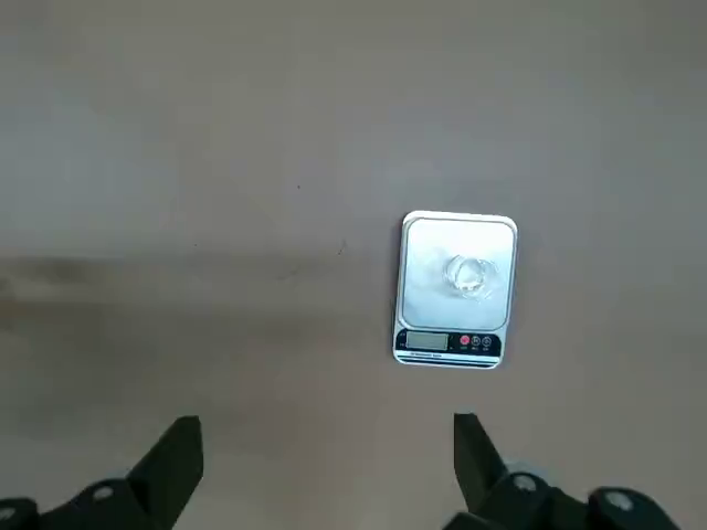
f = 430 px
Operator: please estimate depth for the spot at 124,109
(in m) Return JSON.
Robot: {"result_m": 0.551}
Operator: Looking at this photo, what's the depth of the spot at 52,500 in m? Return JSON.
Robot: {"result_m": 0.608}
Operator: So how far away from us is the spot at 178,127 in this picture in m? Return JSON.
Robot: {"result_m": 0.553}
